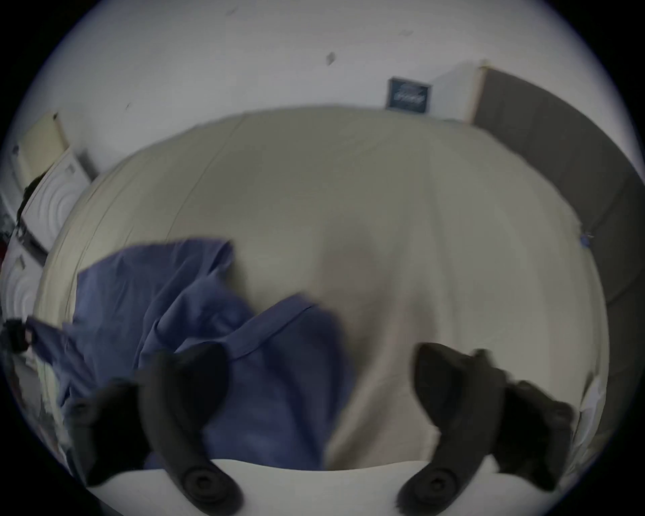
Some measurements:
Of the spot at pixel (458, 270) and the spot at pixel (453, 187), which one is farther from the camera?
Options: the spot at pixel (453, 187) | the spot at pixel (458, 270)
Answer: the spot at pixel (453, 187)
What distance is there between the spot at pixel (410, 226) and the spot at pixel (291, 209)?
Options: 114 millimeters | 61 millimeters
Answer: 114 millimeters
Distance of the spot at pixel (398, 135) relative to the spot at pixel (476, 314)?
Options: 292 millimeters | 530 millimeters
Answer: 292 millimeters
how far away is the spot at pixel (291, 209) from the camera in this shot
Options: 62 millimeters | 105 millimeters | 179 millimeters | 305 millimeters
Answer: 179 millimeters
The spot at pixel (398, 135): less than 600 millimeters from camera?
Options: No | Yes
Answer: Yes
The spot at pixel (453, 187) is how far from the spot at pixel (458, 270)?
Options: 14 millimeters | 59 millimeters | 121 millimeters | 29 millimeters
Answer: 121 millimeters
